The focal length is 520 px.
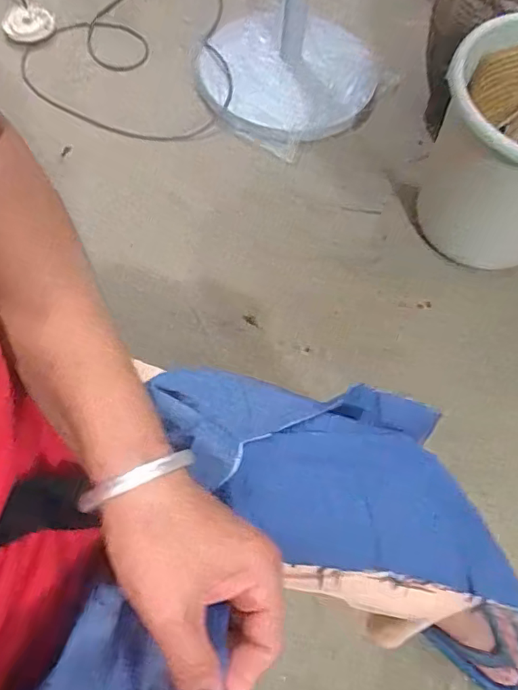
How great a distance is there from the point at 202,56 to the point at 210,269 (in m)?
0.580

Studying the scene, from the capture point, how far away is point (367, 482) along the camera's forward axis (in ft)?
1.293

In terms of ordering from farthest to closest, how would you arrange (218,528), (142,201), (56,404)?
(142,201)
(56,404)
(218,528)

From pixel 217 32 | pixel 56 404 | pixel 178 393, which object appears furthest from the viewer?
pixel 217 32

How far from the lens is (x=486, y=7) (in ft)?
3.495

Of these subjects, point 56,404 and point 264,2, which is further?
point 264,2

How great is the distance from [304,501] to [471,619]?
18.41 inches

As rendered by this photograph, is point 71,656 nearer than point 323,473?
Yes

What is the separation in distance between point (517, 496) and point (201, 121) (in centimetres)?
100.9

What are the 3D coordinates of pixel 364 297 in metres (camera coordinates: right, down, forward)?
(0.202, -0.089, 1.040)

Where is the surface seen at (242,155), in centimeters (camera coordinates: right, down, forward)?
(-4.1, -41.9, 119.6)

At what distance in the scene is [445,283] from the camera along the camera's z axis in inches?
41.60

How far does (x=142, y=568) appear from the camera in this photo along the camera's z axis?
230 mm

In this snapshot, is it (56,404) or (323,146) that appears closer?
(56,404)

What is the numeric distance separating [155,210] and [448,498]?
88.5 centimetres

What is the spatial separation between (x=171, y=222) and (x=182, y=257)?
9.1 cm

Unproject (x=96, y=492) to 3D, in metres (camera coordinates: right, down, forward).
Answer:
(-0.079, 0.072, 0.245)

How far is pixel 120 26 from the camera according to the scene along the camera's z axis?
132.2 centimetres

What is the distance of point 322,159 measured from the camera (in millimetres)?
1211

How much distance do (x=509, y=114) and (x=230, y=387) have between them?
0.886 m

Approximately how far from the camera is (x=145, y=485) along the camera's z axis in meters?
0.246

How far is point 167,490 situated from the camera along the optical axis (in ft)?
0.810

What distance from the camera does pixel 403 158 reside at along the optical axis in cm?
119.7
